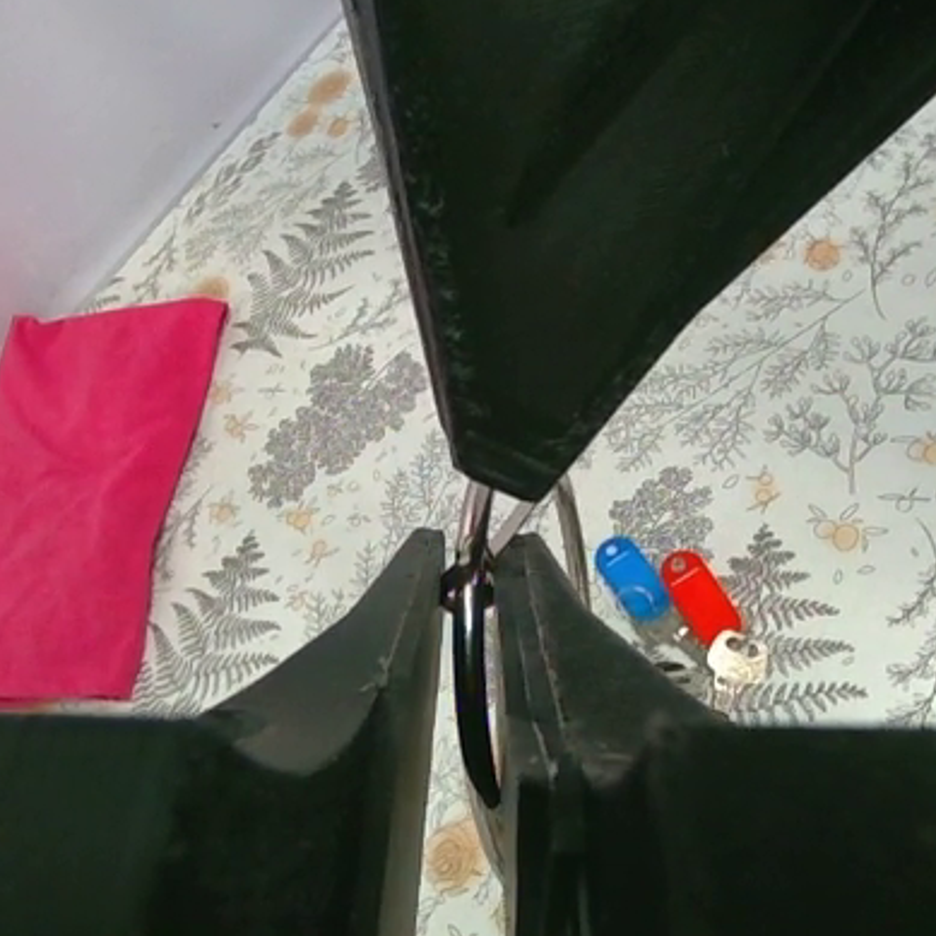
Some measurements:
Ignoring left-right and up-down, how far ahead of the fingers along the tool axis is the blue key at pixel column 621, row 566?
That'd be 0.162 m.
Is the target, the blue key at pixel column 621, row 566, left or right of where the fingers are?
Going by the photo, right.
